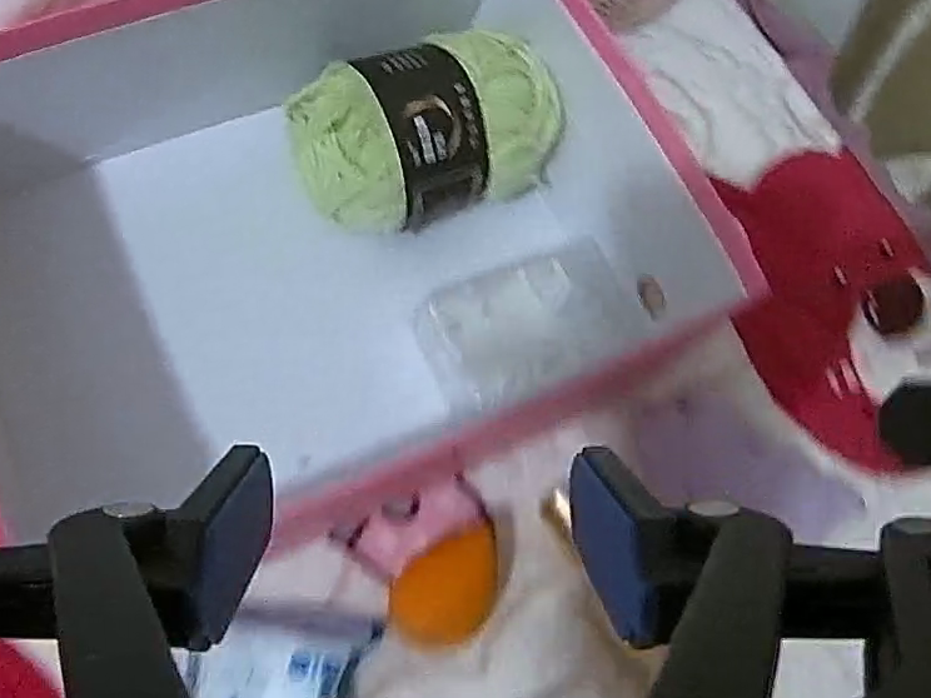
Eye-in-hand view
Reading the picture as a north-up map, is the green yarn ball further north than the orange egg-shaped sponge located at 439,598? yes
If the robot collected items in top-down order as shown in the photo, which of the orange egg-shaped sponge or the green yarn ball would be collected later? the orange egg-shaped sponge
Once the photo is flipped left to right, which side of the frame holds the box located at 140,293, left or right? right
